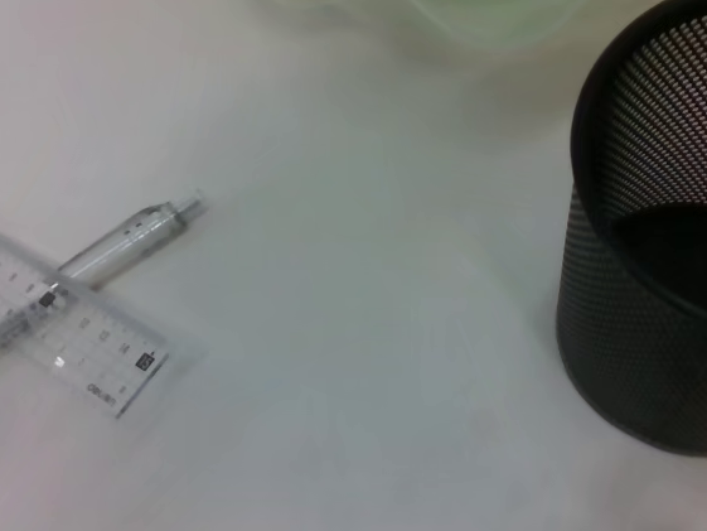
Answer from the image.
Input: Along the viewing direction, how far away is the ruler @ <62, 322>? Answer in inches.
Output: I'd say 10.6 in.
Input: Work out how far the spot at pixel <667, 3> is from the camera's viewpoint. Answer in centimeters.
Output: 15.9 cm, roughly.
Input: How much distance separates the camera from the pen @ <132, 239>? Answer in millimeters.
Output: The depth is 278 mm.
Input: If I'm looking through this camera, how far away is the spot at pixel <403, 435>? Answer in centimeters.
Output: 23.6 cm or so.
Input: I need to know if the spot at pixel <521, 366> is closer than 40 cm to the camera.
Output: Yes
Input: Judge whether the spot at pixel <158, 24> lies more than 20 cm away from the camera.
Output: Yes
